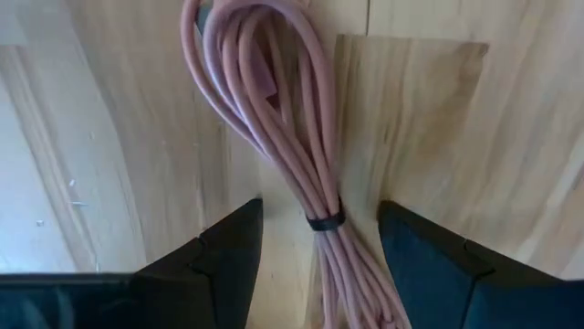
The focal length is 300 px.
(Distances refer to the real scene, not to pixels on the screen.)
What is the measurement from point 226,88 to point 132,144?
0.043 metres

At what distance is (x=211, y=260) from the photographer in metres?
0.064

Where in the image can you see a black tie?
[326, 221]

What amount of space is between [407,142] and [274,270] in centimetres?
7.5

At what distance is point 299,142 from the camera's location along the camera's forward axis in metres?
0.097

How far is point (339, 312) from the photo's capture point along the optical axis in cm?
13.1

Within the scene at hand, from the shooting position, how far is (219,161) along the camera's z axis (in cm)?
10.5

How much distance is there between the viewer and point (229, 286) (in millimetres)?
69

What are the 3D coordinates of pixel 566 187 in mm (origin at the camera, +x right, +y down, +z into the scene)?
(105, 8, 113)

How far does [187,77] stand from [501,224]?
13.0 centimetres

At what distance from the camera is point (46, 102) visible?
3.82 inches

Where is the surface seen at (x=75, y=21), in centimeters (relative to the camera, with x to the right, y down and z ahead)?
(-6.5, -4.3, 8.7)

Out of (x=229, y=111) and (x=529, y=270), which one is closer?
(x=529, y=270)

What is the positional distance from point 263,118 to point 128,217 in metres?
0.073

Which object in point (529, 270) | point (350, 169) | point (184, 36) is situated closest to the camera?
point (529, 270)

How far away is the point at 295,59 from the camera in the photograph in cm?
8.7

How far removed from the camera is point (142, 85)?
0.094 metres

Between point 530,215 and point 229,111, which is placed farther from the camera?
point 530,215
